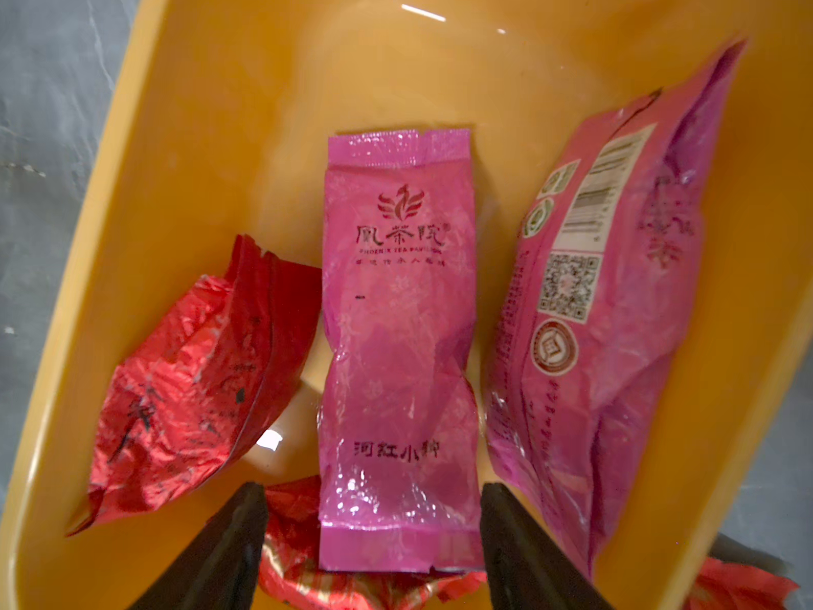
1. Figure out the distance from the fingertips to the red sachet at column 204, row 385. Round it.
about 5 cm
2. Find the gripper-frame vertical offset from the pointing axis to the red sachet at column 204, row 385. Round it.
up by 3 cm
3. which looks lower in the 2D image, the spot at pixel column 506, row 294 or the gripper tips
the gripper tips
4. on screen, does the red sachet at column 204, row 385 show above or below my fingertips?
above
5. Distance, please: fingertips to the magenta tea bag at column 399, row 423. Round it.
about 2 cm
